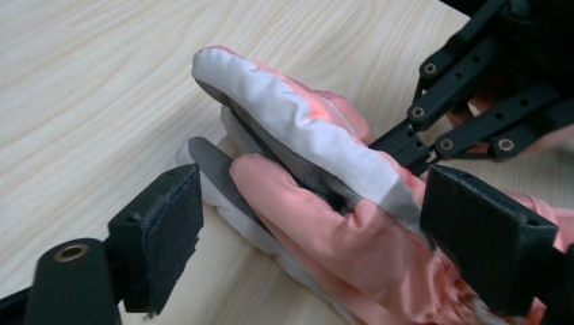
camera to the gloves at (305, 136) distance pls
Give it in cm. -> about 9.6 cm
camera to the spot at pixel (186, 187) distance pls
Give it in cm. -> about 8.3 cm
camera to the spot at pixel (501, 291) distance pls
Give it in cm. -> about 6.6 cm
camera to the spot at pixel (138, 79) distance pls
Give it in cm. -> about 20.1 cm
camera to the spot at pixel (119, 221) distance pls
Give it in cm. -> about 6.4 cm
